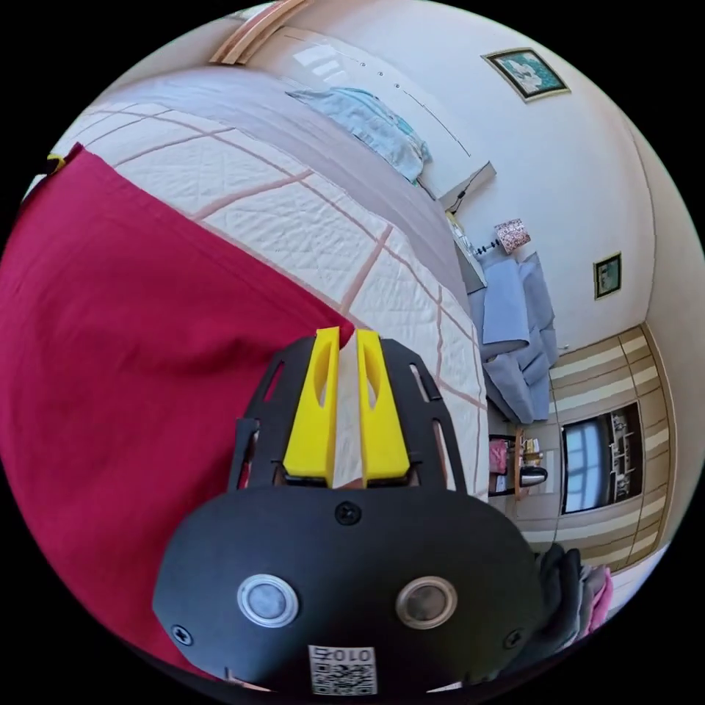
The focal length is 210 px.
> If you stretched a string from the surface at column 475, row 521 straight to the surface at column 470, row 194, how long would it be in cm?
The 3D distance between the surface at column 475, row 521 and the surface at column 470, row 194 comes to 197.4 centimetres.
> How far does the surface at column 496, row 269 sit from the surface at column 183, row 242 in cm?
The distance separating the surface at column 183, row 242 and the surface at column 496, row 269 is roughly 193.0 centimetres.
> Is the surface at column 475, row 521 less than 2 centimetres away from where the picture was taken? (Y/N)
N
